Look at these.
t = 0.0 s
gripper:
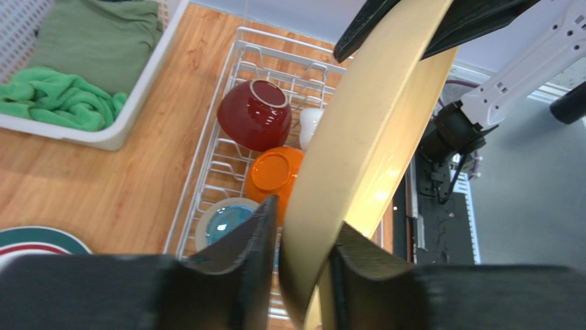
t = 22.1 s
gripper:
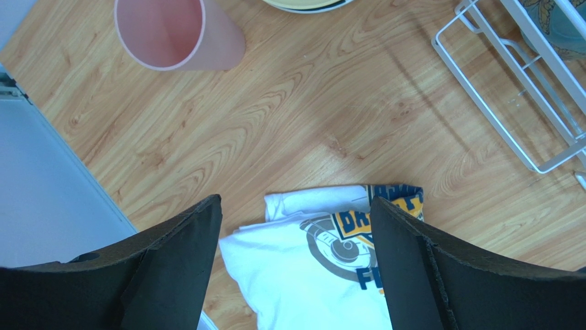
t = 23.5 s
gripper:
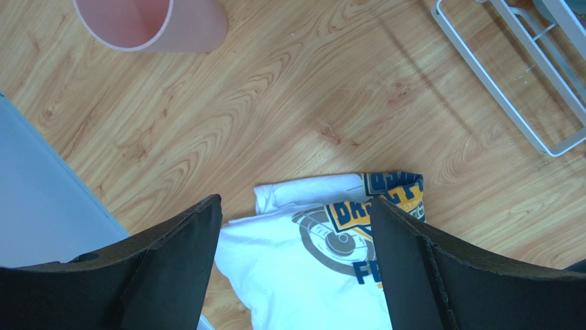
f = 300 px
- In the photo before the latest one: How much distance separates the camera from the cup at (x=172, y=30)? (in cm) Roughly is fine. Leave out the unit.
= 32
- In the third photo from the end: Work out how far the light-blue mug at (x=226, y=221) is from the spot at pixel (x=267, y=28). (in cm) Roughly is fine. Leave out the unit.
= 52
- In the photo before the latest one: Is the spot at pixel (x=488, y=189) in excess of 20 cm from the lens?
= Yes
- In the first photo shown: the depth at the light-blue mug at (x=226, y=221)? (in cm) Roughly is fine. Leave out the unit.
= 31
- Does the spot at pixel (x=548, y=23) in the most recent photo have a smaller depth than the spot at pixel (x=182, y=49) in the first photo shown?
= Yes
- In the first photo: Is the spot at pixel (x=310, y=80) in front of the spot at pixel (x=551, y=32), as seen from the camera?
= No
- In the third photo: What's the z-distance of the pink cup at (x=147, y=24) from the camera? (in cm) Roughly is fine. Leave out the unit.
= 30
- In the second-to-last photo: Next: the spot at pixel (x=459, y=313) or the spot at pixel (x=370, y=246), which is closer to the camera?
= spot at pixel (x=459, y=313)
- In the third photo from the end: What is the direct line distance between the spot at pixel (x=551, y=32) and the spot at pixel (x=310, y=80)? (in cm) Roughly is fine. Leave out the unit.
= 35
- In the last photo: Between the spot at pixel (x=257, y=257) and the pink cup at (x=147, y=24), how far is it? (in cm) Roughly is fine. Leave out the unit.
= 28
